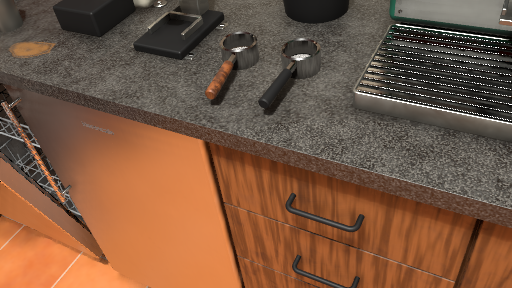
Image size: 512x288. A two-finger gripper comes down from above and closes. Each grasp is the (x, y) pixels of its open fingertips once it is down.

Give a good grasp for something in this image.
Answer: [[214, 59], [256, 65]]

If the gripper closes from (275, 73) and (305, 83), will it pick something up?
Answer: Yes

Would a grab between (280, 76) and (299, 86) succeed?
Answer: Yes

